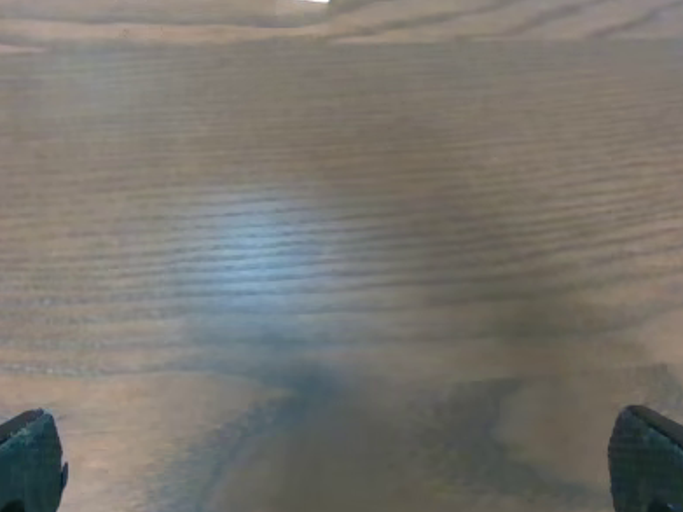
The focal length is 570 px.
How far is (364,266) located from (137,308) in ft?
0.28

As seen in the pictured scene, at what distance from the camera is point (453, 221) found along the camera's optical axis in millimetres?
237

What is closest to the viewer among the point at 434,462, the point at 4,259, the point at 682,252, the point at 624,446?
the point at 624,446

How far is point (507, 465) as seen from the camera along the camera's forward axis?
0.621 ft

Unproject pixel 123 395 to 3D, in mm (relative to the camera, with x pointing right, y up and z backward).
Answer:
(-74, -47, -190)

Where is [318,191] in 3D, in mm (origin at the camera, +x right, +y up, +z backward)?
(-10, 27, -239)

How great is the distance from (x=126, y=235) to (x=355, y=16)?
170 mm

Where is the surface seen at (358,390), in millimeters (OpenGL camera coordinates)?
(6, -47, -198)

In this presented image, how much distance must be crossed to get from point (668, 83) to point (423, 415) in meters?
0.22

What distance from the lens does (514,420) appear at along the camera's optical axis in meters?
0.20

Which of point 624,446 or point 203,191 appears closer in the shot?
point 624,446

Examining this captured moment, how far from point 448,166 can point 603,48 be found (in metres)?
0.13

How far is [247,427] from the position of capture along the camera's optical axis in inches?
7.42

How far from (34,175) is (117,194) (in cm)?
3.7

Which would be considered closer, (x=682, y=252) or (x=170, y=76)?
(x=682, y=252)

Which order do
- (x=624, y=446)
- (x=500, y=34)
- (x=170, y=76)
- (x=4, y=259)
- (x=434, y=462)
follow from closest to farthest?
1. (x=624, y=446)
2. (x=434, y=462)
3. (x=4, y=259)
4. (x=170, y=76)
5. (x=500, y=34)

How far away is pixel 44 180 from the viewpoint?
23.0cm

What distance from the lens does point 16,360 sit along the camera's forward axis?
0.19 m

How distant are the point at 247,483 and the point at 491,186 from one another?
0.511 ft

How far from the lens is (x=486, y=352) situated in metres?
0.21

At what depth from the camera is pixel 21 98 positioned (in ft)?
0.83

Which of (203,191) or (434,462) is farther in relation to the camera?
(203,191)

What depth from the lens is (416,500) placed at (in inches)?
7.15
